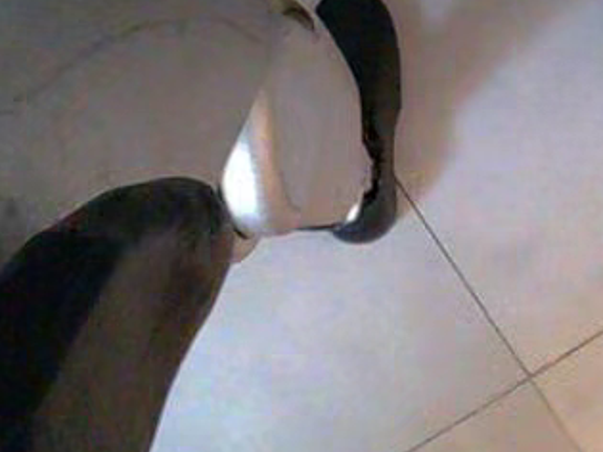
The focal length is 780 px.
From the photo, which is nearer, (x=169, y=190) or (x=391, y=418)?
(x=169, y=190)

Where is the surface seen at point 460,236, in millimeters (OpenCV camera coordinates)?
(131, 9, 635)

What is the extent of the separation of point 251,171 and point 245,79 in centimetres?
5.7

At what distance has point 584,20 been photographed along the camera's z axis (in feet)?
1.886

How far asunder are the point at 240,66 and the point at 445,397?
20.82 inches

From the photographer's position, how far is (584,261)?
2.067ft

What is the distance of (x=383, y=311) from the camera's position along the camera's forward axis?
2.166ft

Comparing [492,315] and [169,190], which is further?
[492,315]

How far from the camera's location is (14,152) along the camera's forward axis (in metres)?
0.119

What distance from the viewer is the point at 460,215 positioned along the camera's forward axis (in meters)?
0.630

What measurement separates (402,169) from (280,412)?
242mm

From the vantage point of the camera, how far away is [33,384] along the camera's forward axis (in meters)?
0.065

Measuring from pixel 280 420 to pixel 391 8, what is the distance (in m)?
0.369

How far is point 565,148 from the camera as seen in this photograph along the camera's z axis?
0.605 m

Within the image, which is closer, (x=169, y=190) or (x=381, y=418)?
(x=169, y=190)

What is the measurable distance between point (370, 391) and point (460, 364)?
80mm

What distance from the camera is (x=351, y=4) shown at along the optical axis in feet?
1.869

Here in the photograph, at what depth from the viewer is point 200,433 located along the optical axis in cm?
73.1

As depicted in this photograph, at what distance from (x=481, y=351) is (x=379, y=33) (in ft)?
0.923

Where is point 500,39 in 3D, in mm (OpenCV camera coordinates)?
(156, -146, 587)

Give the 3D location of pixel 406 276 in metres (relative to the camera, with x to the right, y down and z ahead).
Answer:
(0.088, 0.042, 0.650)
